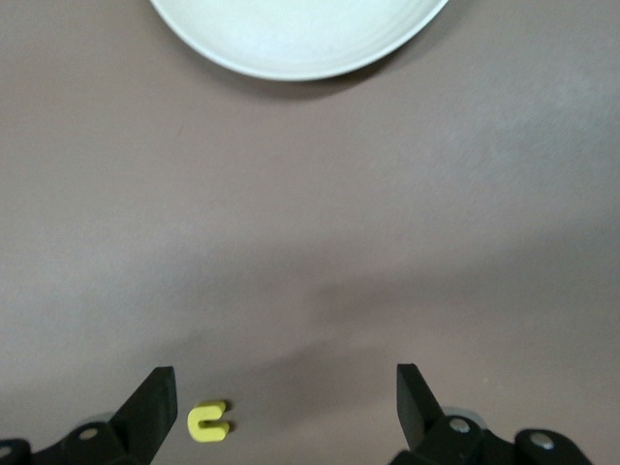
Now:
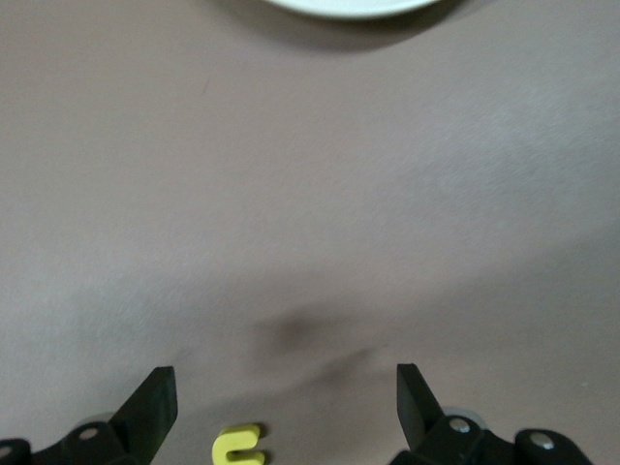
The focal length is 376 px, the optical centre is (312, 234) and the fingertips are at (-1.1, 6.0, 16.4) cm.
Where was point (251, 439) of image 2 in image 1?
[217, 412]
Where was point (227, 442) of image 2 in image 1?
[199, 413]
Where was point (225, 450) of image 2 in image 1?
[197, 420]
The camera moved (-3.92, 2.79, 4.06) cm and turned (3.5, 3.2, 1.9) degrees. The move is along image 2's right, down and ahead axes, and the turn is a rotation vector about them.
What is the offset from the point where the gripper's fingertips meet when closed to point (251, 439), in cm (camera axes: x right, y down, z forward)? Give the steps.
Same point in image 1: (217, 412)
Lens distortion: small
Corrected for the turn = (217, 412) rotated by (-3.5, -3.2, -1.9) degrees = (198, 448)
Shift in x = 198 − 251 = -53 px
Pixels from centre = 198 − 312 = -114 px
Depth = (focal length × move right − pixels from centre × move ahead) ÷ shift = (376 × (-3.92) − (-114) × 4.06) ÷ (-53) = (-1473.92 − (-462.84)) ÷ (-53) = -1011.08 ÷ (-53) = 19.1 cm
Right of the camera = (x − centre x) × depth ÷ focal length = (251 − 312) × 19.1 ÷ 376 = -3.1 cm
Down from the camera = (y − centre y) × depth ÷ focal length = (439 − 234) × 19.1 ÷ 376 = 10.4 cm
From the fingertips = (right, down, depth) − fingertips = (-3.1, 10.4, 19.1) − (-1.1, 6.0, 16.4) = (-2.0, 4.4, 2.7) cm
Between the fingers? no
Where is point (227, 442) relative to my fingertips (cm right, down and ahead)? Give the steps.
Same point in image 1: (199, 413)
Lens distortion: small
Corrected for the turn = (199, 413) rotated by (-3.5, -3.2, -1.9) degrees = (178, 450)
Shift in x = 178 − 227 = -49 px
Pixels from centre = 178 − 312 = -134 px
Depth = (focal length × move right − pixels from centre × move ahead) ÷ shift = (376 × (-3.92) − (-134) × 4.06) ÷ (-49) = (-1473.92 − (-544.04)) ÷ (-49) = -929.88 ÷ (-49) = 19.0 cm
Right of the camera = (x − centre x) × depth ÷ focal length = (227 − 312) × 19.0 ÷ 376 = -4.3 cm
Down from the camera = (y − centre y) × depth ÷ focal length = (442 − 234) × 19.0 ÷ 376 = 10.5 cm
From the fingertips = (right, down, depth) − fingertips = (-4.3, 10.5, 19.0) − (-1.1, 6.0, 16.4) = (-3.2, 4.5, 2.6) cm
Between the fingers? no
